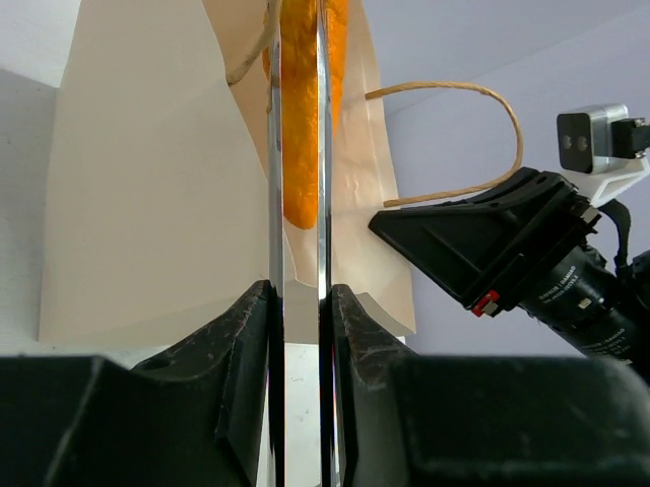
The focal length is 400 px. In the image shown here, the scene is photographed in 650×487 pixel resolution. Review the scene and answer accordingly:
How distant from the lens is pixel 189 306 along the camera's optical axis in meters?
0.238

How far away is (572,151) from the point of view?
26.9 centimetres

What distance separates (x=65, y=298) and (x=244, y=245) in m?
0.217

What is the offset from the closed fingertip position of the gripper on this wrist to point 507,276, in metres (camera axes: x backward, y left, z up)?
(-0.099, -0.124, -0.002)

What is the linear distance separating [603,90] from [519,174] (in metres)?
0.614

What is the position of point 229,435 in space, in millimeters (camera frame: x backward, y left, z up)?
(-76, 17, -36)

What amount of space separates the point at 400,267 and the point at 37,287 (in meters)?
0.330

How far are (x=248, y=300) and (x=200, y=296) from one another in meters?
0.117

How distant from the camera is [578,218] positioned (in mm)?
233

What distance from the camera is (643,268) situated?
25.1cm

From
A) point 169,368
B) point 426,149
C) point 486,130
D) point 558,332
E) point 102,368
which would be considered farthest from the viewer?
point 426,149

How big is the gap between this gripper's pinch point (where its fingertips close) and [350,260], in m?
0.104

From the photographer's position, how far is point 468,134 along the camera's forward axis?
0.853 metres

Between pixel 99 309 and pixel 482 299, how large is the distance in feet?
0.906

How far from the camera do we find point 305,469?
57.5 centimetres

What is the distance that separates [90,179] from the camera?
30.4 centimetres

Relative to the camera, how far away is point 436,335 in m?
0.882

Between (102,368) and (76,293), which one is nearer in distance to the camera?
(102,368)

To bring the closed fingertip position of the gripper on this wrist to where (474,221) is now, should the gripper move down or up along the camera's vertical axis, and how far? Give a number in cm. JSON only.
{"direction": "up", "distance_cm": 3.3}

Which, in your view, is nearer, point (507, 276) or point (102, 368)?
point (102, 368)

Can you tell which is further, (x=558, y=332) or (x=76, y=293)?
(x=76, y=293)

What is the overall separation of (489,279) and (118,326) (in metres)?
0.259

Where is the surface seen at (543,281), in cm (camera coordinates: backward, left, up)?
(-25.1, -14.4, -2.2)

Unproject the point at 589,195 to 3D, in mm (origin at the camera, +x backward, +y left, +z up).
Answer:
(-243, -168, 32)

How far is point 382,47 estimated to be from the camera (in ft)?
2.361

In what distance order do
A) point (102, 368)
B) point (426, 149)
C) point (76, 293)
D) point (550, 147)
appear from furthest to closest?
1. point (426, 149)
2. point (550, 147)
3. point (76, 293)
4. point (102, 368)

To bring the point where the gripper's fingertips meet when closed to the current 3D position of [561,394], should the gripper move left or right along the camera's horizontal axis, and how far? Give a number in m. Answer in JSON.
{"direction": "right", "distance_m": 0.025}
